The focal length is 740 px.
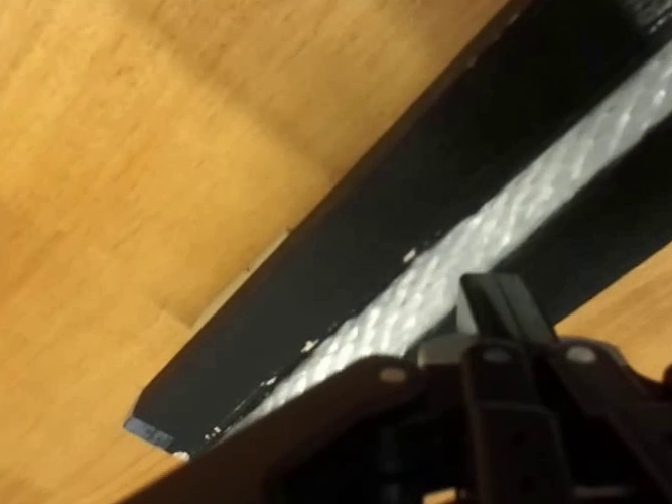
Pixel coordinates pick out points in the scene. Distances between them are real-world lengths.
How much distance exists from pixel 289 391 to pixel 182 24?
0.373 feet

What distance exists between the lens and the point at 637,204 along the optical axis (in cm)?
17.2

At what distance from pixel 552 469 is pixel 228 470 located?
4.1 centimetres

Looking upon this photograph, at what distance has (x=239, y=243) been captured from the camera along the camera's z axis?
26.6 cm

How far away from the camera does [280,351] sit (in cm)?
21.4

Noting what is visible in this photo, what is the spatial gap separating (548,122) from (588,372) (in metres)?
0.065

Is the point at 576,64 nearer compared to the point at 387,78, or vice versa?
the point at 576,64

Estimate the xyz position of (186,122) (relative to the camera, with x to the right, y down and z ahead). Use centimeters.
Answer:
(-4.8, -4.2, 24.0)

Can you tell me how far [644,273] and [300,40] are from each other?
0.139 meters

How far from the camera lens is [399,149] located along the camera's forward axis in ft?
0.572

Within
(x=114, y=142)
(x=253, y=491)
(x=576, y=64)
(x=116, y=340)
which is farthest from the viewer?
(x=116, y=340)

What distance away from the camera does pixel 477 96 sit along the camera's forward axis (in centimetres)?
16.4

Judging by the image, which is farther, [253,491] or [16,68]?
[16,68]

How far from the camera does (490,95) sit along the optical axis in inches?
6.42

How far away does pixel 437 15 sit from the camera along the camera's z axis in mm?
208

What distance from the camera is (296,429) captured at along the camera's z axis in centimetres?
10.6

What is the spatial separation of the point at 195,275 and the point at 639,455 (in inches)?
8.12

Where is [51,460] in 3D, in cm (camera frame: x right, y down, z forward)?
(-13.5, 9.9, 35.7)

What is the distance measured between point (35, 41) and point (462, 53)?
137 millimetres

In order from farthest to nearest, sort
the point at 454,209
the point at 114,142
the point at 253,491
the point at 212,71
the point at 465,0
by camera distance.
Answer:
the point at 114,142
the point at 212,71
the point at 465,0
the point at 454,209
the point at 253,491

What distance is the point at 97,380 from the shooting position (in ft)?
1.050

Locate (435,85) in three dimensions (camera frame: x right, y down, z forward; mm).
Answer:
(24, -40, 174)

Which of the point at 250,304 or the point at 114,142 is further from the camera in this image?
the point at 114,142
